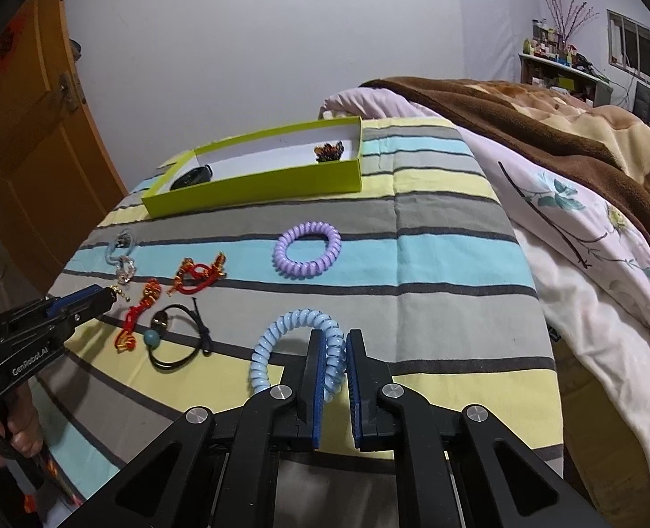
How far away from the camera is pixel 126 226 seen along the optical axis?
0.32 m

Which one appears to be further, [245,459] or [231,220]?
[231,220]

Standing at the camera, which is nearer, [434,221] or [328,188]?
[434,221]

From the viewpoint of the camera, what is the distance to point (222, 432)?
0.06 meters

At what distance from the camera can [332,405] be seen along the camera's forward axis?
0.12m

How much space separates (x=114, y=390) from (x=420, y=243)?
25.4 cm

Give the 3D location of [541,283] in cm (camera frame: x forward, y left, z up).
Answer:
(27.2, -28.1, -2.3)

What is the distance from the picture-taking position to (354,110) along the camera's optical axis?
603mm

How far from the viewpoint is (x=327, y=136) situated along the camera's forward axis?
35.6 centimetres

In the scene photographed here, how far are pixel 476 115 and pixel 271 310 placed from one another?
0.60 metres

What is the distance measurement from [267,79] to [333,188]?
118.7 cm

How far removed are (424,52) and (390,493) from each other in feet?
5.87

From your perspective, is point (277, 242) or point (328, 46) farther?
point (328, 46)

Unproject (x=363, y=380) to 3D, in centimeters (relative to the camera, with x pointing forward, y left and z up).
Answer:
(8.1, -1.2, -3.7)

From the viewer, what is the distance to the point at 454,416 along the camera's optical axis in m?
0.06

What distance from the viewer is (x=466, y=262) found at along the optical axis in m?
0.17

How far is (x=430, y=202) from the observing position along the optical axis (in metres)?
0.21
